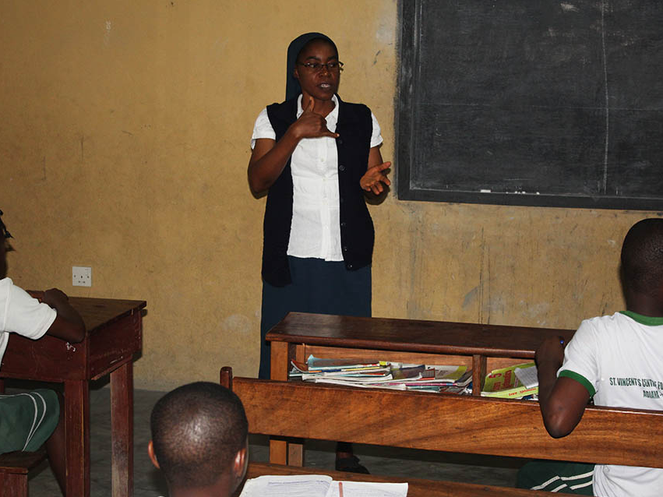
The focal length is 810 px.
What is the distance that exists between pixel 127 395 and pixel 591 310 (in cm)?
225

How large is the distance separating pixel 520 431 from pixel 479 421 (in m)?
0.09

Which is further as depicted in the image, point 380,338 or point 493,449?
point 380,338

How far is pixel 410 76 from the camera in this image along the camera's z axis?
12.8 feet

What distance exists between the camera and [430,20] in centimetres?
385

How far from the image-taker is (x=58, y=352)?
2501 mm

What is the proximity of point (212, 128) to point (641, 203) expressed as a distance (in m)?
2.13

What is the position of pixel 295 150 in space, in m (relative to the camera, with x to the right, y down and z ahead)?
(-0.13, -0.37, 3.03)

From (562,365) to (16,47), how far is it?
350cm

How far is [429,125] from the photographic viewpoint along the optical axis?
3929 mm

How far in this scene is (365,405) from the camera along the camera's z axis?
1722mm

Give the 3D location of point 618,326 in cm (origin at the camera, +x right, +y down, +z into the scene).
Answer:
(64, 17, 181)

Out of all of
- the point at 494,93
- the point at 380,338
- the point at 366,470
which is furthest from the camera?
the point at 494,93

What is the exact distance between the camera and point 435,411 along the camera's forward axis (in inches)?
66.7

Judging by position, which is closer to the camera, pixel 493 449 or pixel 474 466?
pixel 493 449

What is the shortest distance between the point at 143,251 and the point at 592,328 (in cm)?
293

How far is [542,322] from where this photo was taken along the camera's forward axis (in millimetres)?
3964

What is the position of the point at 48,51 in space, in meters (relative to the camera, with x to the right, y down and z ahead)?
(-1.48, -1.03, 4.22)

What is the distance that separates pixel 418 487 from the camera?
1.59m

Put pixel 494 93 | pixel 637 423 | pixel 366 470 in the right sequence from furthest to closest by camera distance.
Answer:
pixel 494 93, pixel 366 470, pixel 637 423

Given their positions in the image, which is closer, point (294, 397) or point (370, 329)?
point (294, 397)

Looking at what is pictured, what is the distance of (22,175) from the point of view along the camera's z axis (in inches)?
170

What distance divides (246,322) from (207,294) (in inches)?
9.9
